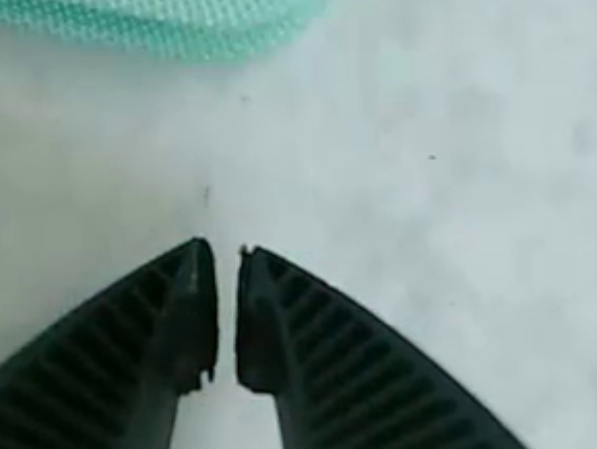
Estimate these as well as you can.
the surface at <58, 292> depth value = 6 inches.
the surface at <507, 156> / the surface at <591, 222> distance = 1 inch.
Distance (the surface at <60, 278>, the surface at <98, 21>) = 2 inches.
the surface at <189, 346> to the surface at <422, 9> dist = 3 inches.
the surface at <591, 222> camera depth = 7 inches.
the surface at <60, 278>/the surface at <189, 346> farther from lens = The surface at <60, 278>.
